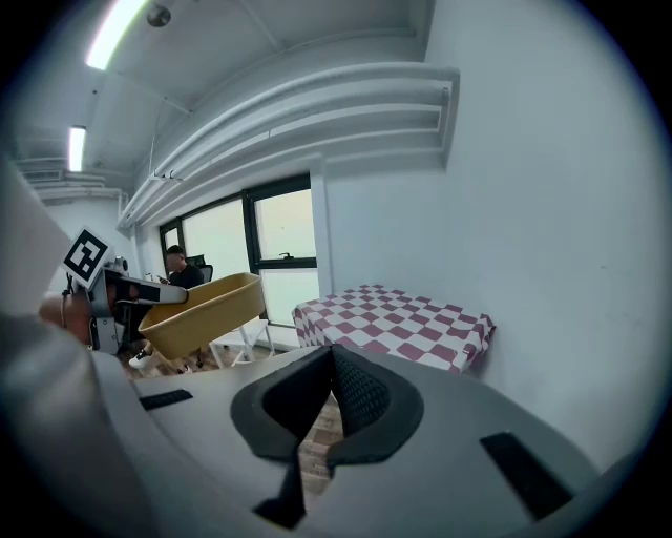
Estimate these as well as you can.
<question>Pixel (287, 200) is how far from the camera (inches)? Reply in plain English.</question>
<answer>In this image, the depth of pixel (287, 200) is roughly 60.2 in.</answer>
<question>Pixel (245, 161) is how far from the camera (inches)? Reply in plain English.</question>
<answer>In this image, the depth of pixel (245, 161) is roughly 49.3 in.</answer>
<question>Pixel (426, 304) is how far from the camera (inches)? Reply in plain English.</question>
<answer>In this image, the depth of pixel (426, 304) is roughly 29.7 in.</answer>
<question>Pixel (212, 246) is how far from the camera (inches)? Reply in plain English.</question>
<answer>In this image, the depth of pixel (212, 246) is roughly 74.4 in.</answer>
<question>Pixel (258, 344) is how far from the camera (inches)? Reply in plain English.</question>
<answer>In this image, the depth of pixel (258, 344) is roughly 63.9 in.</answer>
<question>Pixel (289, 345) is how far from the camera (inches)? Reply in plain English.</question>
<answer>In this image, the depth of pixel (289, 345) is roughly 59.5 in.</answer>
